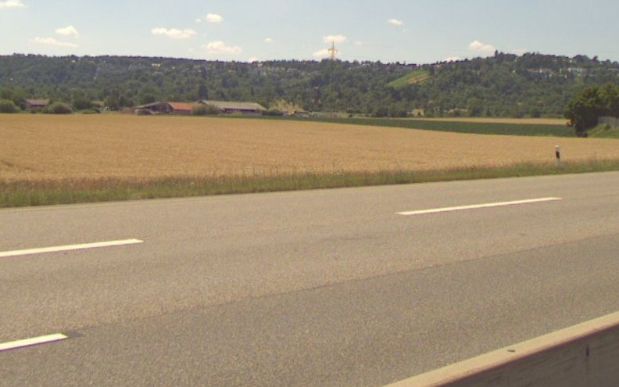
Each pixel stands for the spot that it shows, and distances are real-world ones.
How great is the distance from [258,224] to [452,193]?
8033 mm

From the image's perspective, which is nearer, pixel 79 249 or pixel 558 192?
pixel 79 249

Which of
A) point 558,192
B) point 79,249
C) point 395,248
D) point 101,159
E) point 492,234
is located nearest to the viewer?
point 79,249

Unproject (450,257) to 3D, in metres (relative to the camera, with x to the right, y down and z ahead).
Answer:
(1.65, 0.72, 9.54)

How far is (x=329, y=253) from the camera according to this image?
9.69m

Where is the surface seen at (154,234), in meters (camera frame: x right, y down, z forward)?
(-2.21, 0.56, 10.94)

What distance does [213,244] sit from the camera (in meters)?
10.3

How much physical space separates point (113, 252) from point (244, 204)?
635 centimetres

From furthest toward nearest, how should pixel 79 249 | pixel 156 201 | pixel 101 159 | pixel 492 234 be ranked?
pixel 101 159 > pixel 156 201 > pixel 492 234 > pixel 79 249

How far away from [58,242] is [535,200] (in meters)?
11.1

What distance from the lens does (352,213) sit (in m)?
14.2

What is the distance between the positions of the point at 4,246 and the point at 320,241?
417cm

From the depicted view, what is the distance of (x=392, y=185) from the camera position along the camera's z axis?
21353 millimetres

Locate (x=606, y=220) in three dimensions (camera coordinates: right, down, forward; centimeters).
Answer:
(504, 41, 1391)

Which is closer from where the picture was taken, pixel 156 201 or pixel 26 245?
pixel 26 245

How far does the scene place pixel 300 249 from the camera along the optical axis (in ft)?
32.6

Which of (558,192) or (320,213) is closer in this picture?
(320,213)

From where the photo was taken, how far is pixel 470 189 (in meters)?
20.2

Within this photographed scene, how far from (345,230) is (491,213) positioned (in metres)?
4.04

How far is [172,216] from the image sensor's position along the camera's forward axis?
1312 centimetres

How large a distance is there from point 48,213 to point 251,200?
14.9 feet

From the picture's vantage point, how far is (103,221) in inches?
482

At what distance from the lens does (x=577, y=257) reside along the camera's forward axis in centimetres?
977
